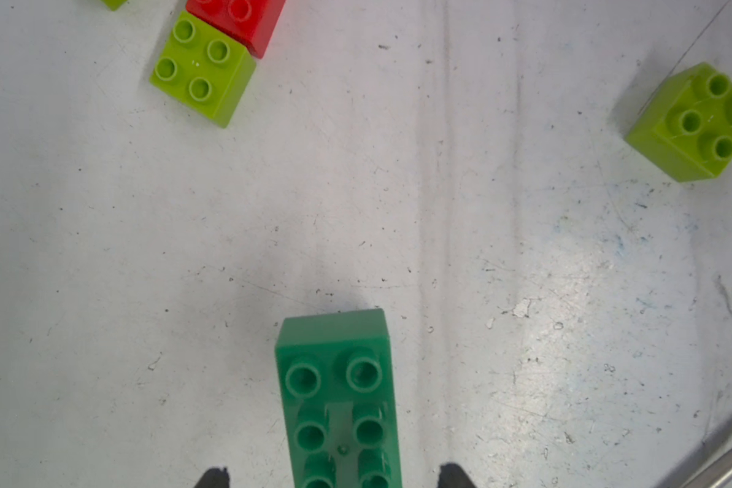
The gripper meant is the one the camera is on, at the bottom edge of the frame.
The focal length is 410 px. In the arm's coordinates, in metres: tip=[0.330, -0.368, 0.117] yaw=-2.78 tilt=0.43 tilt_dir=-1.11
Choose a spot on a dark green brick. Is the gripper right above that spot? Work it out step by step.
Dark green brick: at (343, 433)
Where the gripper would land: (328, 434)
Gap right in the image ~ 0.004 m
Gap up in the image ~ 0.000 m
Image right, in the arm's axes = (cos(yaw), sin(yaw)) = (cos(-2.78), sin(-2.78)) = (-0.935, -0.354)
Image up, in the arm's axes = (-sin(yaw), cos(yaw)) = (0.354, -0.935)
Move = gap right * image right + gap up * image up = 0.004 * (-0.935, -0.354) + 0.000 * (0.354, -0.935) = (-0.004, -0.001) m
Goal = tip + move = (0.330, -0.368) + (-0.004, -0.001) = (0.326, -0.369) m
Length of the move = sqrt((-0.004)**2 + (-0.001)**2) = 0.004 m
Lined up (within 0.02 m)? 0.004 < 0.02, so yes
